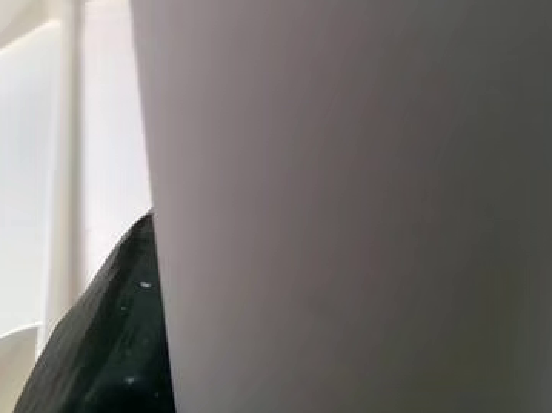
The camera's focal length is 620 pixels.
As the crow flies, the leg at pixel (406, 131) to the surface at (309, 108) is 0.3 inches.
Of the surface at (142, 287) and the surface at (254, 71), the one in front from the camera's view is the surface at (254, 71).
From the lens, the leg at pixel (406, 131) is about 1.9 inches away.
